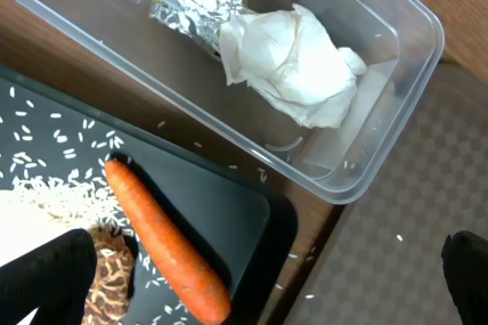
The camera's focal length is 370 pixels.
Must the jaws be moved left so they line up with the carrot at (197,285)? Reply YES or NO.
YES
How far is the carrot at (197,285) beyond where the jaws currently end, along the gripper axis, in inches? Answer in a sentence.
Moving straight along its axis, the tool tip reaches the level of the carrot at (197,285) after 4.2in.
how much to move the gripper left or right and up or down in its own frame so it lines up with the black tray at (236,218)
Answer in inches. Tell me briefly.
Shift 1.1in left and 4.9in down.
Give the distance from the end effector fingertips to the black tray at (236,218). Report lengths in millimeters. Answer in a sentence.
The gap from the gripper tips to the black tray at (236,218) is around 199mm.
